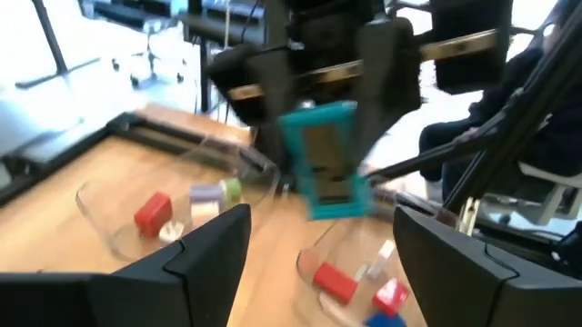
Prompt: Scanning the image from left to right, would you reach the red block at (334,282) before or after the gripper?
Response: after

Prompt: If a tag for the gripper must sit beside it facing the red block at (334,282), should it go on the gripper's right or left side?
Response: right

